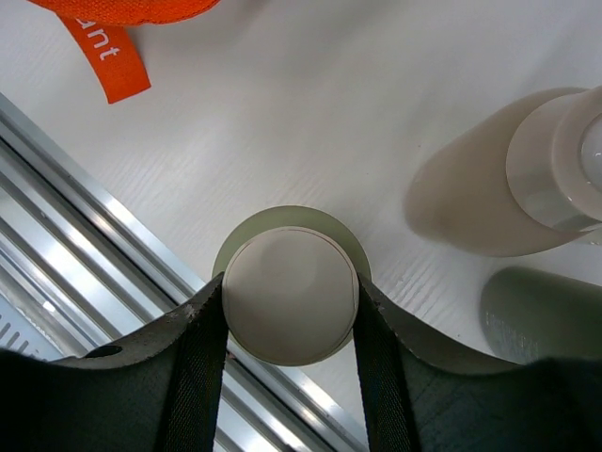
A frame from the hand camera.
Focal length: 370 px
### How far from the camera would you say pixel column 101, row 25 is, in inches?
11.0 inches

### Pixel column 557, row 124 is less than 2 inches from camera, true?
no

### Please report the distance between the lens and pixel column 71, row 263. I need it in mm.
306 millimetres

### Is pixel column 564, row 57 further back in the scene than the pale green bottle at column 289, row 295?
yes

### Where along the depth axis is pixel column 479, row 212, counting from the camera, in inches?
6.1 inches

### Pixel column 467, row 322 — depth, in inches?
10.5 inches

